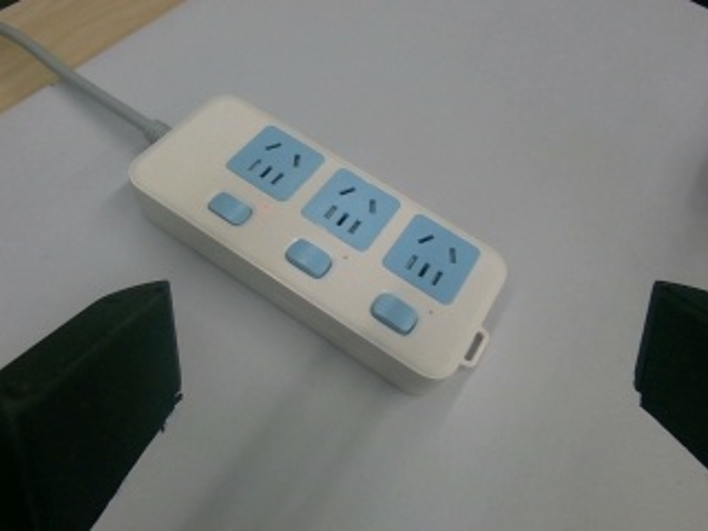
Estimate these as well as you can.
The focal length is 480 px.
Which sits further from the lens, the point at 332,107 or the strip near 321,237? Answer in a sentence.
Between the strip near 321,237 and the point at 332,107, the more distant from the lens is the point at 332,107.
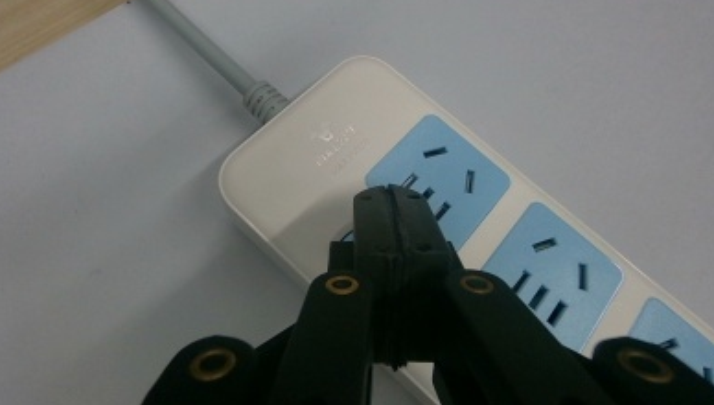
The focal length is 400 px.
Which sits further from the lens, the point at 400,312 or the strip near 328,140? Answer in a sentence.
Between the strip near 328,140 and the point at 400,312, the more distant from the lens is the strip near 328,140.
